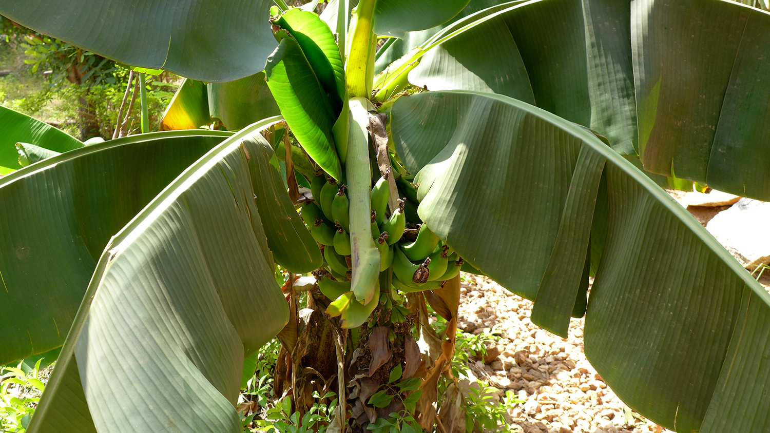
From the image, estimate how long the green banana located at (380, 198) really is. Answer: 13 cm end to end.
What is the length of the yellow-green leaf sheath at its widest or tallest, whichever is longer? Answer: Around 50 cm, longest side.
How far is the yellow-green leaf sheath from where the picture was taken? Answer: Roughly 130 cm from the viewpoint.
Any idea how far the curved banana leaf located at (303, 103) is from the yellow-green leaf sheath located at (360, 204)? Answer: 30 cm
